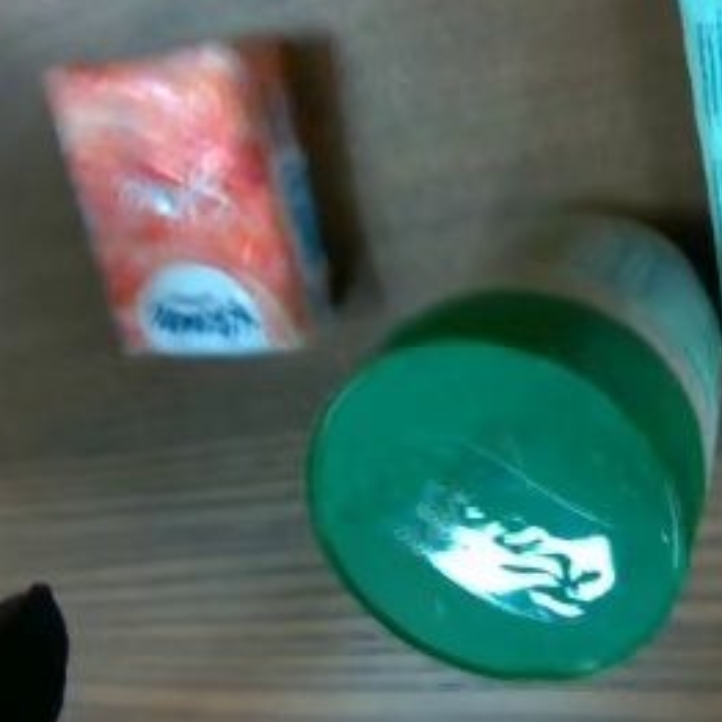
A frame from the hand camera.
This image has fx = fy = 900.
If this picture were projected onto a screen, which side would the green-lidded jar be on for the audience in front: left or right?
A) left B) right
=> B
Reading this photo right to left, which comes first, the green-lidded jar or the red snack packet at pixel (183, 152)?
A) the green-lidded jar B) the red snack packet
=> A
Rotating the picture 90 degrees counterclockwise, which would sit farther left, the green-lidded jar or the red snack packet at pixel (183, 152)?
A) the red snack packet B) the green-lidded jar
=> A
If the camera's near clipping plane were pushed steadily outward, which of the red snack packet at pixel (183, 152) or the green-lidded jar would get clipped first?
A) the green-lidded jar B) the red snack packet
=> A
